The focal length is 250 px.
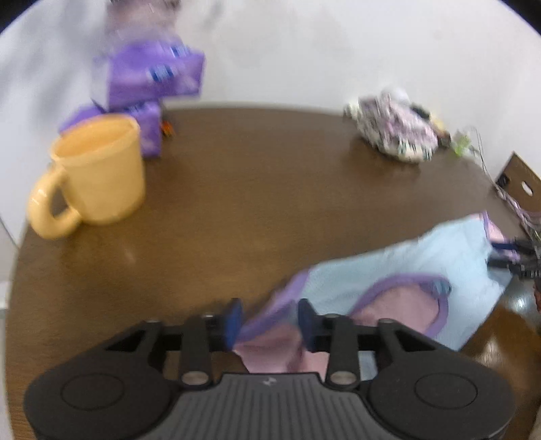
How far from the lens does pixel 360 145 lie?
456mm

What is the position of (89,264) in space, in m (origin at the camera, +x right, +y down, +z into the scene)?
(-0.159, 0.017, 0.177)

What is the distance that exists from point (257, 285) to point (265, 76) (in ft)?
1.579

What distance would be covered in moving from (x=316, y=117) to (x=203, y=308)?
1.626ft

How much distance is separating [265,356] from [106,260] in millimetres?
154

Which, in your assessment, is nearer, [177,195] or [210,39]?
[177,195]

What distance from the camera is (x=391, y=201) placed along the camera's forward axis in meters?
0.335

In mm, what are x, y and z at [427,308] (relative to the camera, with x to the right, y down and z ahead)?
(161, 65, 216)

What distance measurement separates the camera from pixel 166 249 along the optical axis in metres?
0.206

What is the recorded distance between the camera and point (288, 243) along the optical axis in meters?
0.239

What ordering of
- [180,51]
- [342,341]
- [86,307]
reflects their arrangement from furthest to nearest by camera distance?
1. [180,51]
2. [86,307]
3. [342,341]

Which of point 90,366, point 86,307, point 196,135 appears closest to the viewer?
point 90,366

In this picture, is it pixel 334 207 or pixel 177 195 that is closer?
pixel 177 195

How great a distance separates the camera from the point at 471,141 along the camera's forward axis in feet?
2.608

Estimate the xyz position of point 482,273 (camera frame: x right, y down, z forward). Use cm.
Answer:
(31.8, 4.4, 27.6)

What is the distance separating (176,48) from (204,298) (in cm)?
29.9

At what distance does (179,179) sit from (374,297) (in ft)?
0.796

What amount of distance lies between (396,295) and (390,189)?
0.686 ft

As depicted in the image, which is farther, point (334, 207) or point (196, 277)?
point (334, 207)

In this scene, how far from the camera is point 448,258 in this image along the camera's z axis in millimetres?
277

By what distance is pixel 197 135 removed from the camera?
13.81 inches

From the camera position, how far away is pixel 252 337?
6.24 inches

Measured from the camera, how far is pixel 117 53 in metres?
0.177
